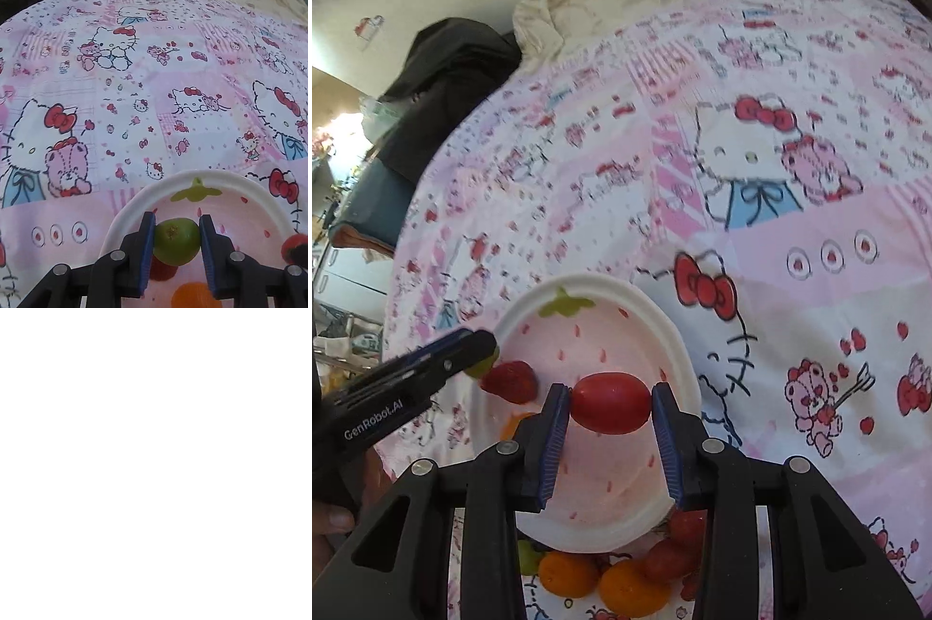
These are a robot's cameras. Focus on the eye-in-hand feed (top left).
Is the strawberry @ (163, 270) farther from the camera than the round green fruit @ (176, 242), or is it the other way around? the strawberry
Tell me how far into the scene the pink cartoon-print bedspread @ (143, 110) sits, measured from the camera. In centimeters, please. around 21.7 cm
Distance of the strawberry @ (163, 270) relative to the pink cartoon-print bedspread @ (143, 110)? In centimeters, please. around 16.6 cm
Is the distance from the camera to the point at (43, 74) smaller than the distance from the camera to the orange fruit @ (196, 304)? no
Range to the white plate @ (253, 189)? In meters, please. around 0.175 m
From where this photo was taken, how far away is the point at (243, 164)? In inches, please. around 7.6 in
